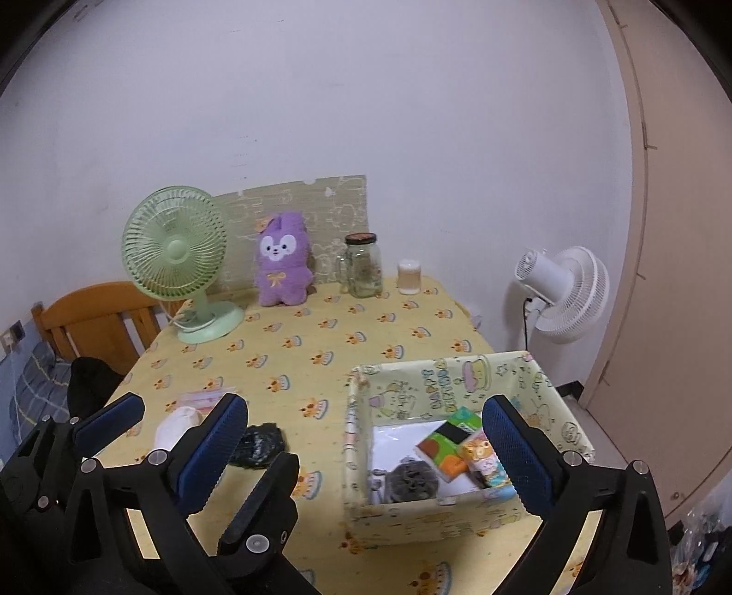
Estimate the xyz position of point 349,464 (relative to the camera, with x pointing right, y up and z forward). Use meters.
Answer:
(-0.012, -0.116, 0.174)

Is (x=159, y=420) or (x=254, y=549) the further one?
(x=159, y=420)

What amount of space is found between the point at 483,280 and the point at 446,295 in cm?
24.2

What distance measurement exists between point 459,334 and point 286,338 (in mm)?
324

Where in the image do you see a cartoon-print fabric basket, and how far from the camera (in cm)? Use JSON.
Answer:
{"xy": [440, 381], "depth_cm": 28.0}

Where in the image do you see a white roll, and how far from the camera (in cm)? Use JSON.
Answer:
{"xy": [175, 425], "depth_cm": 27.0}

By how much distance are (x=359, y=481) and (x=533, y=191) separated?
34.62 inches

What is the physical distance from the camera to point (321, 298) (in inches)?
26.77

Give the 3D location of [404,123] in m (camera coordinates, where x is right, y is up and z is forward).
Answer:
(0.097, 0.441, 0.621)

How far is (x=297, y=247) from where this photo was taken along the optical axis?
64.0 cm

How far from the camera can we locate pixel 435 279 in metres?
0.751

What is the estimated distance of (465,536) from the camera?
0.178 metres

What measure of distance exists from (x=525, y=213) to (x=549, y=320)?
1.074ft

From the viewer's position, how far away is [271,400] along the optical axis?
14.63 inches

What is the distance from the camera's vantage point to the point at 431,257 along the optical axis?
2.533 ft

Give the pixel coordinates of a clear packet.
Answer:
(200,398)

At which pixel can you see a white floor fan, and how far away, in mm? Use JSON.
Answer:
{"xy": [565, 294], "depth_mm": 632}

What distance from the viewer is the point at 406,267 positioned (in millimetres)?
647

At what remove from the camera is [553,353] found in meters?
0.993

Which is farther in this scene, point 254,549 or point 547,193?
point 547,193

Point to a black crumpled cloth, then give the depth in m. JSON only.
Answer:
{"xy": [258, 444], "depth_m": 0.264}

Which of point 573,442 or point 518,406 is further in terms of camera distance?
point 518,406
